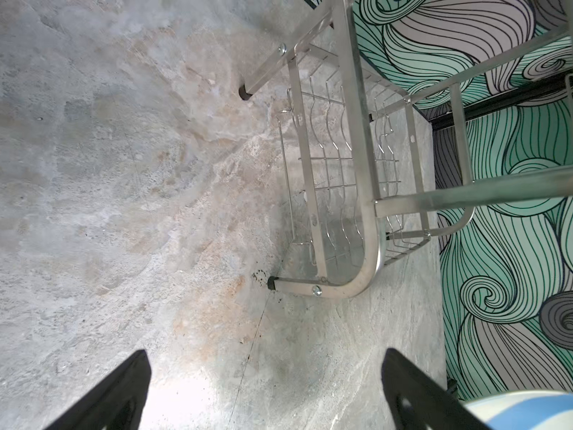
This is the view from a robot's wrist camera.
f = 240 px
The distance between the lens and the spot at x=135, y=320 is twenty centimetres.
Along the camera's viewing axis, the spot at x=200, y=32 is twenty-seven centimetres out.
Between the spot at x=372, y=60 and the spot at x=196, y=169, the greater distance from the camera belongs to the spot at x=372, y=60.
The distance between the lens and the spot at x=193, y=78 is twenty-six centimetres.
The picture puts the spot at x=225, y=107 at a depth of twenty-eight centimetres.
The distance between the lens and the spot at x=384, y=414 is forty-five centimetres.
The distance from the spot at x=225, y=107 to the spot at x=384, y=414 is fifty-five centimetres.
